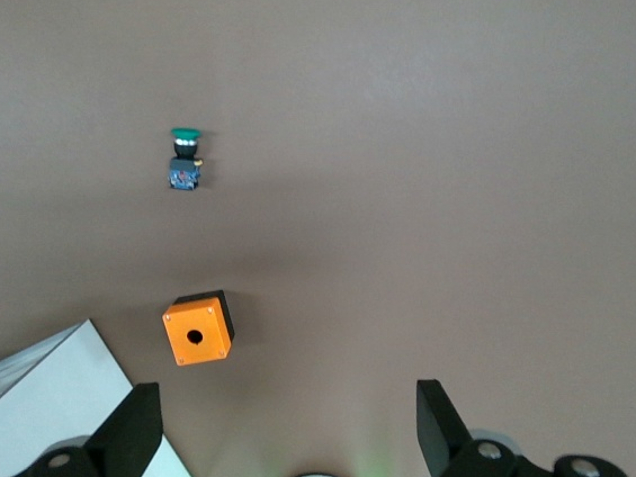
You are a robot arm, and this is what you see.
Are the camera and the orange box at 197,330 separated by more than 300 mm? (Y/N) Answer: Y.
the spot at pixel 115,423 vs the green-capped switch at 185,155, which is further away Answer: The green-capped switch at 185,155.
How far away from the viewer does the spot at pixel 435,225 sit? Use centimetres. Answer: 61.2 cm.
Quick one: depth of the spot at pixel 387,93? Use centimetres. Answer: 56.5 cm.
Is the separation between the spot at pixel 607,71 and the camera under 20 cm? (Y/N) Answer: N.
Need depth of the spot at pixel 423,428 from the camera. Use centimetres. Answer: 14.3 cm.
